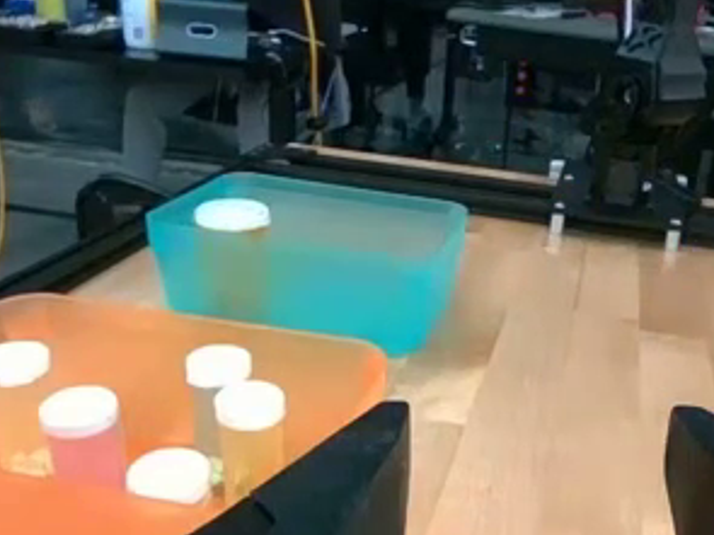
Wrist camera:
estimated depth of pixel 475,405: 43 centimetres
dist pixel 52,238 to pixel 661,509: 314 centimetres
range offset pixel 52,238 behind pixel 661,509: 285 centimetres
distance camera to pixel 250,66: 221 centimetres
